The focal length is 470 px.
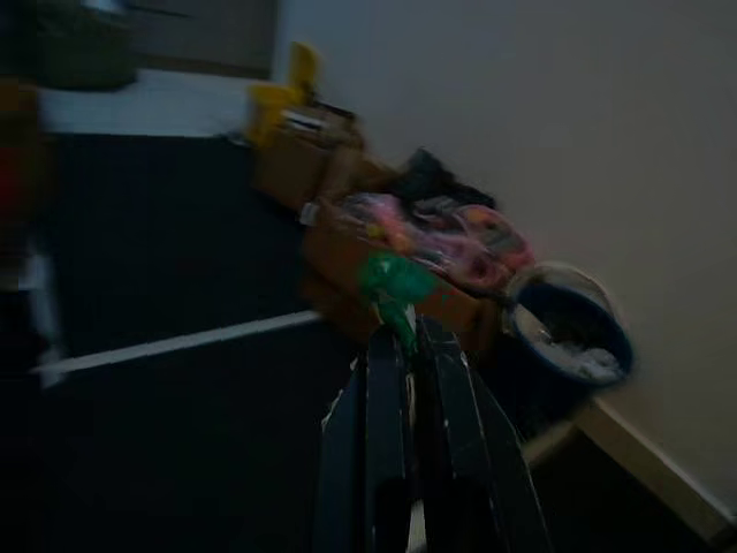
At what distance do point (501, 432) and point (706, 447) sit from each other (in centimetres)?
114.9

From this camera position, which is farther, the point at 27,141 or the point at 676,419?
the point at 676,419

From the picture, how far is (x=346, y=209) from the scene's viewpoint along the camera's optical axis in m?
1.06

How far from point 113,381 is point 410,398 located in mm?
1013

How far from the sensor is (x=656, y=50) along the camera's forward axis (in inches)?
36.35

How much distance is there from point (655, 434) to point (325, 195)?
92.2 centimetres

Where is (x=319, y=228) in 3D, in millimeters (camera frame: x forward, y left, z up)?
(1098, 125, 108)

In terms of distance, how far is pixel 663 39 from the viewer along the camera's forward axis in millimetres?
912

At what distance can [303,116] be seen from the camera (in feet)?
4.91

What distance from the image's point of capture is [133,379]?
94.2 cm

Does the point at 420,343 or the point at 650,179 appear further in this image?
the point at 650,179

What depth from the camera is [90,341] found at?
0.98 m

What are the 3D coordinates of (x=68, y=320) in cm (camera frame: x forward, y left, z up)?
(101.6, 66.5, -10.0)

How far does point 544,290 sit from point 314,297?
56.4cm

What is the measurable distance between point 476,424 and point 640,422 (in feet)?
3.86

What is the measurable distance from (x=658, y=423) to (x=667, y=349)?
17.0 centimetres

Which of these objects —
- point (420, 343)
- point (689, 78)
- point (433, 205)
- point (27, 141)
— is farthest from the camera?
point (433, 205)

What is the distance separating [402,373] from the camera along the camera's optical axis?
83mm

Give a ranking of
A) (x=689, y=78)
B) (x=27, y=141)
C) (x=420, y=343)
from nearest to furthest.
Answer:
(x=420, y=343) → (x=27, y=141) → (x=689, y=78)

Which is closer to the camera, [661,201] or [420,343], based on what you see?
[420,343]

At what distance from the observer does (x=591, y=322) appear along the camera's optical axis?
3.462ft

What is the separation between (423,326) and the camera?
9.2 centimetres

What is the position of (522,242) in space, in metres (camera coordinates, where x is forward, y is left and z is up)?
(1.093, -0.348, 0.076)
